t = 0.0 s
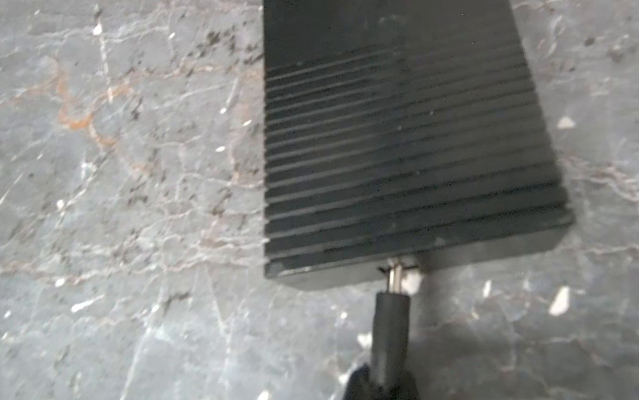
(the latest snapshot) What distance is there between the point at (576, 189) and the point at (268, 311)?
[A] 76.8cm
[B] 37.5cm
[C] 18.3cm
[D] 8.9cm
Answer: D
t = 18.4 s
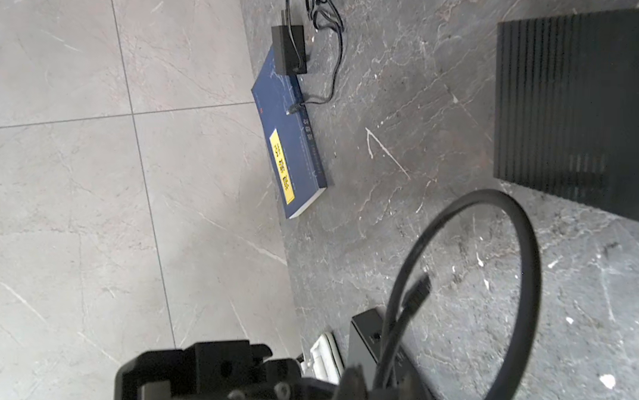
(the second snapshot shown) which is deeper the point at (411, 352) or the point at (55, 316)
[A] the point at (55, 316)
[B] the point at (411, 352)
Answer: A
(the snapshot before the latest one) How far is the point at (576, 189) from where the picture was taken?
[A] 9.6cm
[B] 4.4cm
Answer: A
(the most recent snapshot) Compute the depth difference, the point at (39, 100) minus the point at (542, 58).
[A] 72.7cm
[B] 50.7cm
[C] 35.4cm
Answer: B
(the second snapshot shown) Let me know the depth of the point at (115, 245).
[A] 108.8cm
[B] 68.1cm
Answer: B
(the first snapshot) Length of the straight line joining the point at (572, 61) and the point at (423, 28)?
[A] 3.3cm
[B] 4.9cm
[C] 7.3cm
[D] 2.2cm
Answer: B
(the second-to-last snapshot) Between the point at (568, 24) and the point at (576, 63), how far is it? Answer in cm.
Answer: 1.3cm
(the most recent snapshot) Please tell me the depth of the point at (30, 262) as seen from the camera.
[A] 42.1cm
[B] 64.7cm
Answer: B
